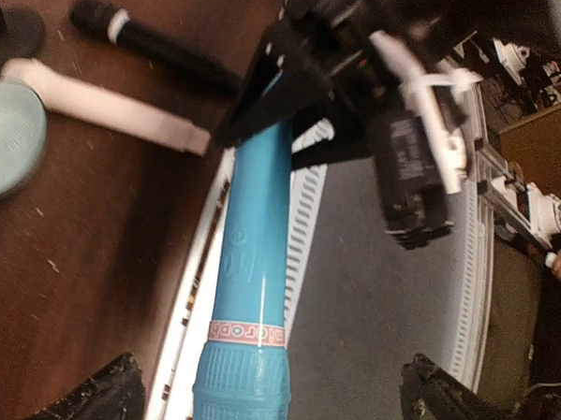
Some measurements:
Assuming the gripper does not move, does the black microphone at (97, 19) need to slide leftward to line up with it?
No

In comparison with the black microphone at (97, 19), is the teal bowl at (4, 117) positioned left or right in the photo?
left

relative to the black microphone at (97, 19), is the teal bowl at (4, 117) down or up in the photo
down

